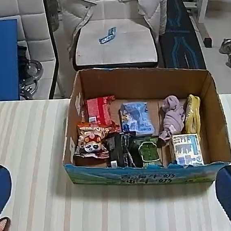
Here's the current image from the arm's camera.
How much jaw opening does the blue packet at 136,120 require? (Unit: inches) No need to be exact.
3
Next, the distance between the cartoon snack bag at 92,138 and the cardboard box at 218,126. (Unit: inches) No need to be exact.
11
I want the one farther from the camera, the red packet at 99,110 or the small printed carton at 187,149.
red packet
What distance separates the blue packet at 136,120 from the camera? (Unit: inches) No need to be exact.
22
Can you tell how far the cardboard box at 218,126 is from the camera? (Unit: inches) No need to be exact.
20
